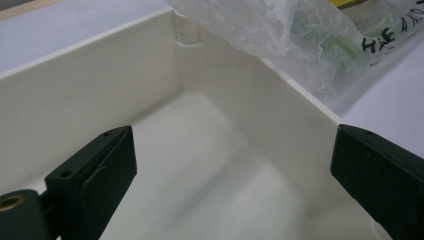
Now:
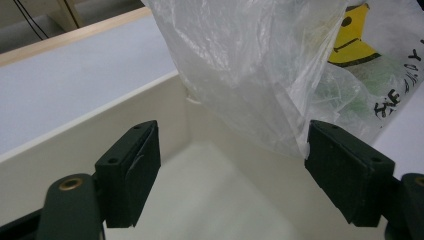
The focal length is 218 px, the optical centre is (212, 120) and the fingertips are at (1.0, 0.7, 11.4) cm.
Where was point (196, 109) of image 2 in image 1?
[187, 53]
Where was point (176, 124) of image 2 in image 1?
[166, 70]
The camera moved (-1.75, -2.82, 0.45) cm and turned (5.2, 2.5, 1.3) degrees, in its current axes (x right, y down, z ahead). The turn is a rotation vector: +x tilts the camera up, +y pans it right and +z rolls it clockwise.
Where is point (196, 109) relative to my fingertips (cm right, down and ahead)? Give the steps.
In image 1: (187, 53)
Lens distortion: small
With the camera's turn undone = (187, 53) rotated by (-5.2, -2.5, -1.3) degrees = (177, 74)
Parallax in y = 74 − 109 = -35 px
Pixels from centre = 74 − 120 = -46 px
Depth = (focal length × move down − pixels from centre × move ahead) / parallax = (218 × (-2.82) − (-46) × 0.45) / (-35) = (-614.76 − (-20.7)) / (-35) = -594.06 / (-35) = 17.0 cm
Right of the camera = (x − centre x) × depth / focal length = (196 − 212) × 17.0 / 218 = -1.2 cm
Down from the camera = (y − centre y) × depth / focal length = (109 − 120) × 17.0 / 218 = -0.9 cm
Offset = (right, down, depth) − fingertips = (-1.2, -0.9, 17.0) − (1.0, 0.7, 11.4) = (-2.2, -1.6, 5.6) cm
Would the fingertips close on that exact spot? no
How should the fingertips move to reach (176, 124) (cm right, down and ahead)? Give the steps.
In image 1: (166, 70)
Lens distortion: small
With the camera's turn undone = (166, 70) rotated by (-5.2, -2.5, -1.3) degrees = (156, 91)
Parallax in y = 91 − 124 = -33 px
Pixels from centre = 91 − 120 = -29 px
Depth = (focal length × move down − pixels from centre × move ahead) / parallax = (218 × (-2.82) − (-29) × 0.45) / (-33) = (-614.76 − (-13.05)) / (-33) = -601.71 / (-33) = 18.2 cm
Right of the camera = (x − centre x) × depth / focal length = (176 − 212) × 18.2 / 218 = -3.0 cm
Down from the camera = (y − centre y) × depth / focal length = (124 − 120) × 18.2 / 218 = 0.3 cm
Offset = (right, down, depth) − fingertips = (-3.0, 0.3, 18.2) − (1.0, 0.7, 11.4) = (-4.0, -0.4, 6.8) cm
Would the fingertips close on that exact spot? no
